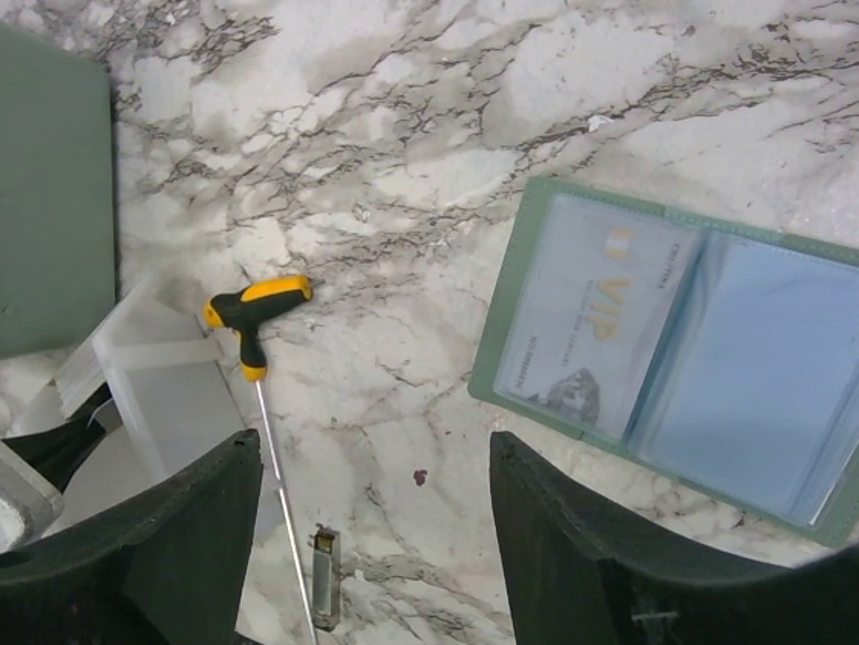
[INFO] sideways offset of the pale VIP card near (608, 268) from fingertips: right 9 cm
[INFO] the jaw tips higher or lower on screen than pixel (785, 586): higher
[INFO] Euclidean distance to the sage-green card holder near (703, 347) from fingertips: 16 cm
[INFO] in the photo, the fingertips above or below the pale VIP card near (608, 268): below
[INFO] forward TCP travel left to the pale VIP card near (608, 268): 11 cm
